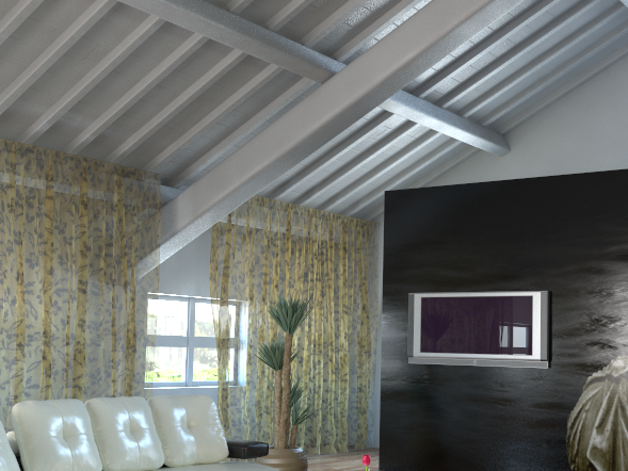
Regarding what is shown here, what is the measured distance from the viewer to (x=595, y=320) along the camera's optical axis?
24.9ft

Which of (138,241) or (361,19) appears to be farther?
(138,241)

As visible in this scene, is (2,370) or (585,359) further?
(2,370)

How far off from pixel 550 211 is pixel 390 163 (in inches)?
90.3

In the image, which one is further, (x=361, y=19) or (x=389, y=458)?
(x=389, y=458)

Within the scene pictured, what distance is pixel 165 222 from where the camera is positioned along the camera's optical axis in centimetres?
837

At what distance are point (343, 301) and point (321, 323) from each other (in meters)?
1.04

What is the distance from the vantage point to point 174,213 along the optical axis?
327 inches

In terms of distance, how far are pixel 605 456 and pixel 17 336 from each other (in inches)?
407

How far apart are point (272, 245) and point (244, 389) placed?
9.03ft

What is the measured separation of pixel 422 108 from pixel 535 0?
4.43 ft

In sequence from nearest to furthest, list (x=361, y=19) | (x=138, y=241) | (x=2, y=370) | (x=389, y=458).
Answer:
(x=361, y=19)
(x=389, y=458)
(x=2, y=370)
(x=138, y=241)

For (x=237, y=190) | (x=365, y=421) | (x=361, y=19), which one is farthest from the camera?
(x=365, y=421)

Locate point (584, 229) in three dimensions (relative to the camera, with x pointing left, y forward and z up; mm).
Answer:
(-2222, 7726, 47)

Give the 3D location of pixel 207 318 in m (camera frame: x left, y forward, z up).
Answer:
(1.13, 10.04, -0.88)

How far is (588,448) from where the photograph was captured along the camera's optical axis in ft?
24.6

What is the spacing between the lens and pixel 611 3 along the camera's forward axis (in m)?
8.50

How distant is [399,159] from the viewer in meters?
9.75

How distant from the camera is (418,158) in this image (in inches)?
395

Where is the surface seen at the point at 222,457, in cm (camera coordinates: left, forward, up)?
(56, 570, -135)

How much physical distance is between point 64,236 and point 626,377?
25.2 feet

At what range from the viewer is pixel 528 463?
778cm

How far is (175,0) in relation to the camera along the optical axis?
20.1 feet
